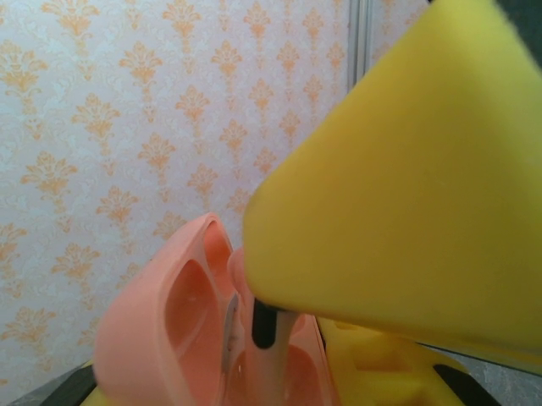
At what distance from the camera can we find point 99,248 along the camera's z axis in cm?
47.1

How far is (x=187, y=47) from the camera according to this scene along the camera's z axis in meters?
0.488

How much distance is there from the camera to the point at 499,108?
0.027 metres

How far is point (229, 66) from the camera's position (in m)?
0.542

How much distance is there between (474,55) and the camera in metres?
0.028

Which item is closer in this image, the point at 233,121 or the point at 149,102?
the point at 149,102

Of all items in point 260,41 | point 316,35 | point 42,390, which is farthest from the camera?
point 316,35

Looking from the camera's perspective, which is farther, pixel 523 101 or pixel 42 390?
pixel 42 390

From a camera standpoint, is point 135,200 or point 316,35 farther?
point 316,35

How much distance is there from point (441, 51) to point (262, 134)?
0.610 metres

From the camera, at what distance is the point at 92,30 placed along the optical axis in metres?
0.402

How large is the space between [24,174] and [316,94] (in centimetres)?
53.4

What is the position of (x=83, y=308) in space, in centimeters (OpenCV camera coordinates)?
(-26.4, 15.0, 47.5)

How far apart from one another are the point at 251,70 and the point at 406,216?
592mm

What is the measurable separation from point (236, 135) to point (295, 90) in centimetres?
16.5

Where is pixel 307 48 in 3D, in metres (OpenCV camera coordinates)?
(0.080, -0.305, 0.651)

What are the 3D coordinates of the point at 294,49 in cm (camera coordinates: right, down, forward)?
(5.2, -29.3, 62.8)

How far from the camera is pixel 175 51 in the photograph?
18.78 inches

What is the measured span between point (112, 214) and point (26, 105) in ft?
0.553

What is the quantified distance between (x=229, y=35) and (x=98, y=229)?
14.07 inches

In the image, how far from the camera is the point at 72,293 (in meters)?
0.460

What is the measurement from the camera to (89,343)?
19.37 inches

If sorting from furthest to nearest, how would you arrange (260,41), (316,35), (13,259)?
1. (316,35)
2. (260,41)
3. (13,259)
